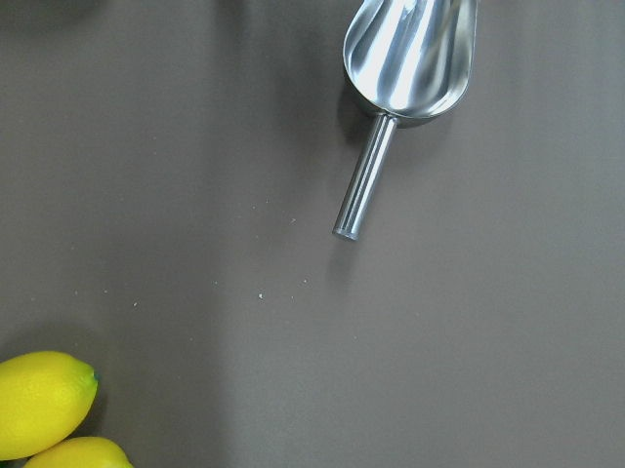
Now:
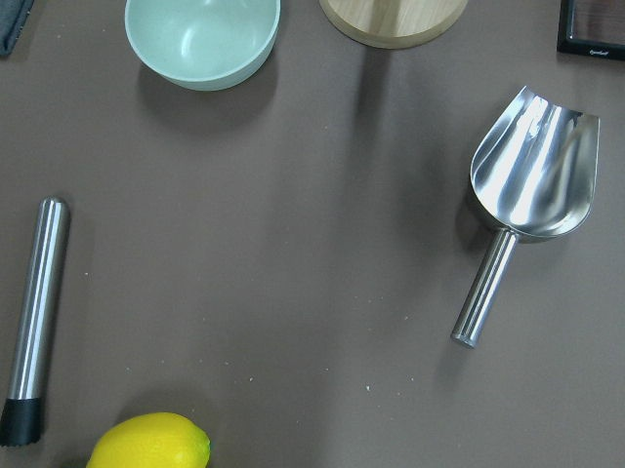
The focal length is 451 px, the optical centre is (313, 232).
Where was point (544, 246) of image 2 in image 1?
[426, 129]
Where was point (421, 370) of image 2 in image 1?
[313, 270]
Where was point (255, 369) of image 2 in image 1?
[138, 292]
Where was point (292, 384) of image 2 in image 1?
[181, 303]
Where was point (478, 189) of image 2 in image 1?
[353, 73]
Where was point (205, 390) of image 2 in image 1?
[86, 322]
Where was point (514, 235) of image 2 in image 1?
[392, 119]
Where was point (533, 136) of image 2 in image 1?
[409, 11]
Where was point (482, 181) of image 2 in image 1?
[359, 64]
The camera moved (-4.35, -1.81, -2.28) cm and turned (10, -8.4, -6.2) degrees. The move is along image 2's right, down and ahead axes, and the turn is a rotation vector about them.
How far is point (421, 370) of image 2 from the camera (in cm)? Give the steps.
Match in image 1: (313, 270)
Lens distortion: small
Corrected for the turn = (313, 270) rotated by (-10, 8.4, 6.2) degrees = (372, 356)
Shift in x = 372 - 421 = -49 px
Pixels from centre = 372 - 313 = 59 px
Depth = (focal length * move right - pixels from centre * move ahead) / shift = (451 * (-4.35) - 59 * (-2.28)) / (-49) = (-1961.85 - (-134.52)) / (-49) = -1827.33 / (-49) = 37.3 cm
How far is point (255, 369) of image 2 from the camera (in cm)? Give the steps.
Match in image 1: (138, 292)
Lens distortion: small
Corrected for the turn = (138, 292) rotated by (-10, 8.4, 6.2) degrees = (196, 354)
Shift in x = 196 - 255 = -59 px
Pixels from centre = 196 - 313 = -117 px
Depth = (focal length * move right - pixels from centre * move ahead) / shift = (451 * (-4.35) - (-117) * (-2.28)) / (-59) = (-1961.85 - 266.76) / (-59) = -2228.61 / (-59) = 37.8 cm
